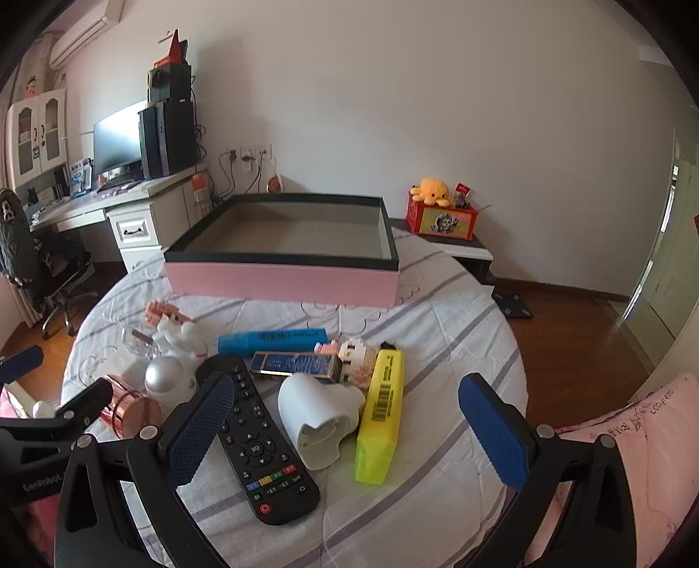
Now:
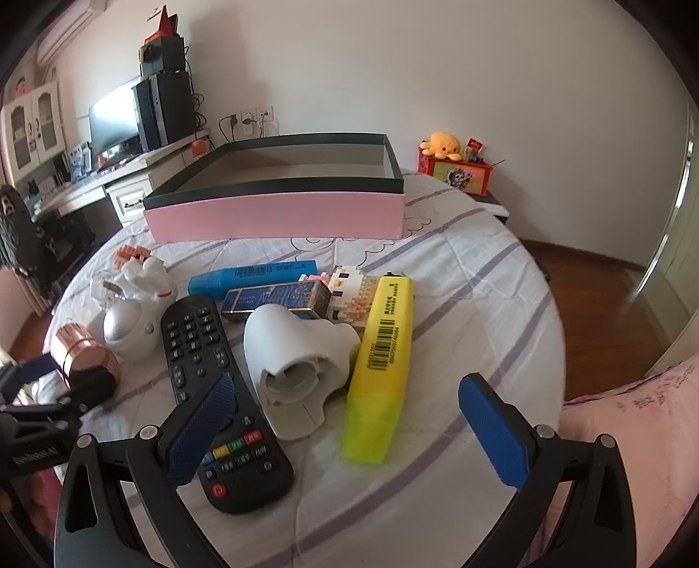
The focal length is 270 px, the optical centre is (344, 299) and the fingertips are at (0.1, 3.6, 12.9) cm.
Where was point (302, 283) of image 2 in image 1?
[321, 354]
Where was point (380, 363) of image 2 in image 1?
[380, 416]
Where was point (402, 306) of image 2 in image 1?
[396, 374]
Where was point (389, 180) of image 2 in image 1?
[387, 261]
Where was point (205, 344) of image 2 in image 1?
[241, 398]
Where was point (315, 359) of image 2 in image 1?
[338, 417]
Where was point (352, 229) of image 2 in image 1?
[353, 297]
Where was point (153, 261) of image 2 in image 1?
[191, 327]
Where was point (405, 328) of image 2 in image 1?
[398, 390]
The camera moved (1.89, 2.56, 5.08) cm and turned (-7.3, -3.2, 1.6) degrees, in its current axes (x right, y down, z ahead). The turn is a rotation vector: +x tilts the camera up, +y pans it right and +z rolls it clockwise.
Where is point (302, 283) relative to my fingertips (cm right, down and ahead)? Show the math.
Match in image 1: (321, 354)
Lens distortion: small
Without the rotation = (321, 354) rotated by (7.3, 3.2, -1.6) degrees = (337, 319)
Disparity in y = 319 − 283 = 36 px
Pixels from centre = 319 − 299 = 20 px
Depth = (focal length × move down − pixels from centre × move ahead) ÷ disparity = (270 × 2.56 − 20 × 5.08) ÷ 36 = (691.2 − 101.6) ÷ 36 = 589.6 ÷ 36 = 16.4 cm
Right of the camera = (x − centre x) × depth ÷ focal length = (302 − 344) × 16.4 ÷ 270 = -2.6 cm
Down from the camera = (y − centre y) × depth ÷ focal length = (283 − 299) × 16.4 ÷ 270 = -1.0 cm
Offset = (right, down, depth) − fingertips = (-2.6, -1.0, 16.4) − (0.1, 3.6, 12.9) = (-2.7, -4.6, 3.5) cm
Would closing now pinch that exact spot? no
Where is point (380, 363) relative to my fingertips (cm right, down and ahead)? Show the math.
Match in image 1: (380, 416)
Lens distortion: too large to triangulate
Depth by eye ≈ 12.6 cm
Right of the camera = (x − centre x) × depth ÷ focal length = (380 − 344) × 12.6 ÷ 270 = 1.7 cm
Down from the camera = (y − centre y) × depth ÷ focal length = (363 − 299) × 12.6 ÷ 270 = 3.0 cm
Offset = (right, down, depth) − fingertips = (1.7, 3.0, 12.6) − (0.1, 3.6, 12.9) = (1.6, -0.6, -0.3) cm
Would closing now pinch that exact spot? yes
